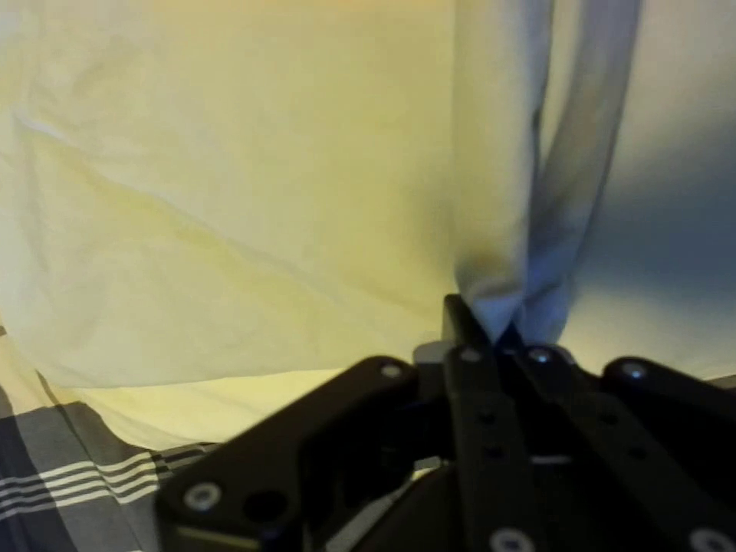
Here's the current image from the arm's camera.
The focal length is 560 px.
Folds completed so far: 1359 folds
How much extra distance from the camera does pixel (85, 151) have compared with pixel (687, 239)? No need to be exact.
8 centimeters
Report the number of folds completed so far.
1359 folds
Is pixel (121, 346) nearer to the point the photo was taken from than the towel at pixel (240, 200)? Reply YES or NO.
NO
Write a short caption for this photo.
A black robotic gripper pinches a fold of pale cloth lying over a plaid fabric.
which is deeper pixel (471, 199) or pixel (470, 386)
Pixel (471, 199)
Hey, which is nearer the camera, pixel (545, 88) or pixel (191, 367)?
Pixel (545, 88)
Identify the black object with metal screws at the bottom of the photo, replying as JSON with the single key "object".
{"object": "robot gripper"}
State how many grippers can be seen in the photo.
There is one gripper in the photo.
